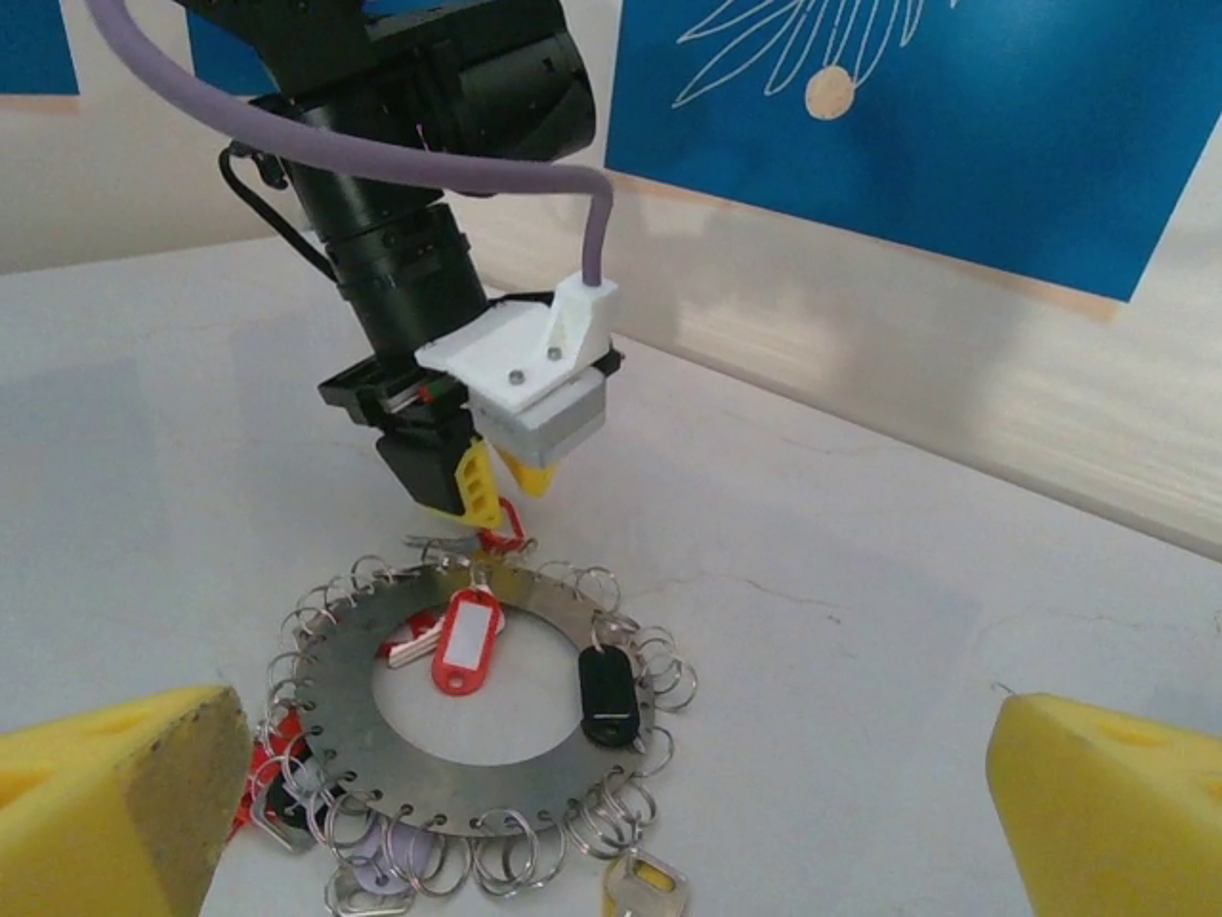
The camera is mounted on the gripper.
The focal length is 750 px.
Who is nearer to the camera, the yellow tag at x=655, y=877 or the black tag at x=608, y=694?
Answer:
The yellow tag
